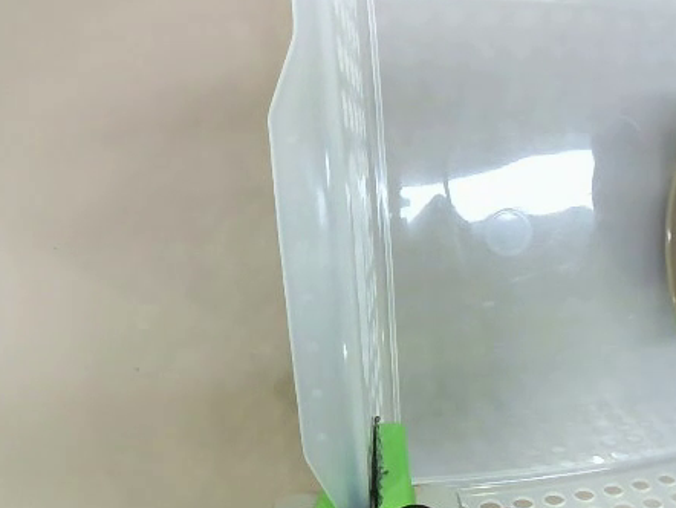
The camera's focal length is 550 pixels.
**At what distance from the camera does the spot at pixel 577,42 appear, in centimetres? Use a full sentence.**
Looking through the camera, the spot at pixel 577,42 is about 15.5 cm away.

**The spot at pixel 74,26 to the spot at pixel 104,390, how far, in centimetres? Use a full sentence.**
The spot at pixel 104,390 lies at a distance from the spot at pixel 74,26 of about 13.3 cm.

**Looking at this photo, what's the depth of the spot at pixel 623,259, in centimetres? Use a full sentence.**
The z-distance from the camera to the spot at pixel 623,259 is 17.0 cm.

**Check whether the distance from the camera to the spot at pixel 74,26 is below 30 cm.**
yes

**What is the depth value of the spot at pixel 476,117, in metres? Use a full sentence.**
The spot at pixel 476,117 appears at a camera distance of 0.165 m.

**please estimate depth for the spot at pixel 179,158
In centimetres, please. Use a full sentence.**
In this image, the depth of the spot at pixel 179,158 is roughly 17.4 cm.

